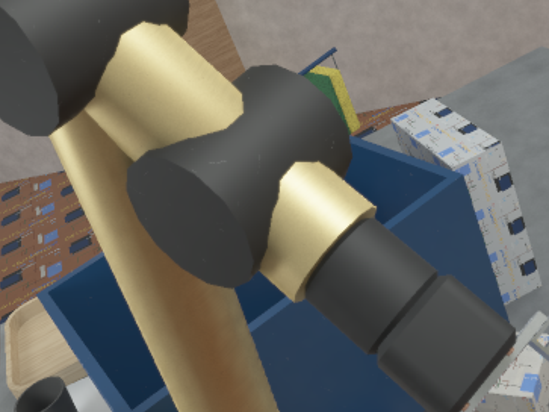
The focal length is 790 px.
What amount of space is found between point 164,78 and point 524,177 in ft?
2.822

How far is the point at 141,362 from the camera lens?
1.008 m

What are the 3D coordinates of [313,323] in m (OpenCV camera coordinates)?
(0.037, 0.109, 0.752)

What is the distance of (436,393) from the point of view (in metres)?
0.376

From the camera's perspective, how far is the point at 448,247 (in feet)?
2.674

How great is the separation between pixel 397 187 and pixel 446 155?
0.234 feet

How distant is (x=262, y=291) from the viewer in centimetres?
107.1

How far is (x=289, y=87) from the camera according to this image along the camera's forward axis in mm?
429

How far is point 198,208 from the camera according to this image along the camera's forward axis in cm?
40.1

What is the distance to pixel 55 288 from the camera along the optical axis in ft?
3.028

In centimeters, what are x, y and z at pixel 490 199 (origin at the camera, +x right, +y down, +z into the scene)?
(24.1, -0.8, 87.9)

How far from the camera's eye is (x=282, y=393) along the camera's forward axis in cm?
75.5

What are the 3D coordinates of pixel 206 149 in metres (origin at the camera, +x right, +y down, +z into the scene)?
(-0.034, -0.028, 0.395)

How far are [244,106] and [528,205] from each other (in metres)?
0.767

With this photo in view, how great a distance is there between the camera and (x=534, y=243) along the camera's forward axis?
1.020 m
